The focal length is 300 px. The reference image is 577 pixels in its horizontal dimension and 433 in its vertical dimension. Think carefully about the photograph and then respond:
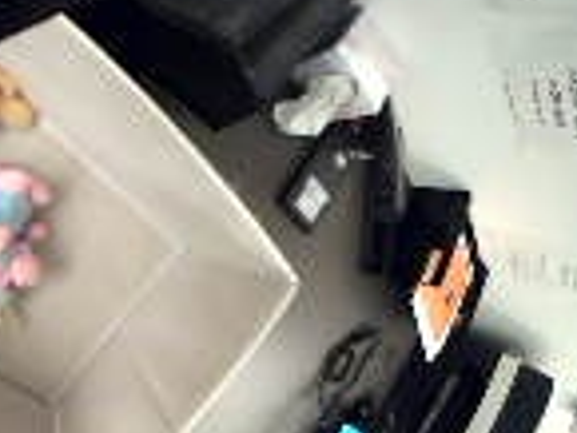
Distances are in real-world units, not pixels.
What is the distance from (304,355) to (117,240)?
13.40 inches

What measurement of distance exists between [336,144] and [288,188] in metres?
0.124

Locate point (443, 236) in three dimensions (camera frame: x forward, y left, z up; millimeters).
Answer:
(577, -304, -30)

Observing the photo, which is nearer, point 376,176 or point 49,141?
point 49,141

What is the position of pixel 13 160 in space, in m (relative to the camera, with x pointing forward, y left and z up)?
(0.211, 0.255, 0.067)

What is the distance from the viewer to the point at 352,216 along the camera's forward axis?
1.749 ft

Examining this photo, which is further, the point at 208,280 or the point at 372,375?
the point at 372,375

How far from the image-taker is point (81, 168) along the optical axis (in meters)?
0.252

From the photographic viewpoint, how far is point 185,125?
0.355 metres

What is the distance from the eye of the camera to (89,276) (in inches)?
10.09

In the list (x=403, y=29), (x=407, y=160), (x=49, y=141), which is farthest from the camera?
(x=407, y=160)

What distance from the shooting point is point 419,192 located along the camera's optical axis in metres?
0.673

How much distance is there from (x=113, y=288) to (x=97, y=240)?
0.055m

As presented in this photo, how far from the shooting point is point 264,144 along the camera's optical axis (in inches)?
16.97

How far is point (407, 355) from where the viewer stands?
664 mm

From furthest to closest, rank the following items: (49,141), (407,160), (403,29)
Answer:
1. (407,160)
2. (403,29)
3. (49,141)

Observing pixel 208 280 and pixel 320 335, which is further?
pixel 320 335

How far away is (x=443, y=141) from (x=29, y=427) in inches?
29.01

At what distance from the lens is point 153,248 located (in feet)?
0.994

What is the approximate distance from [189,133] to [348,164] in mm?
277

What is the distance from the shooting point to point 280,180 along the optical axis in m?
0.443

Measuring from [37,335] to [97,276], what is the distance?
3.63 inches

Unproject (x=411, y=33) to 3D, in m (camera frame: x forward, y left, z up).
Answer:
(0.428, -0.201, 0.280)
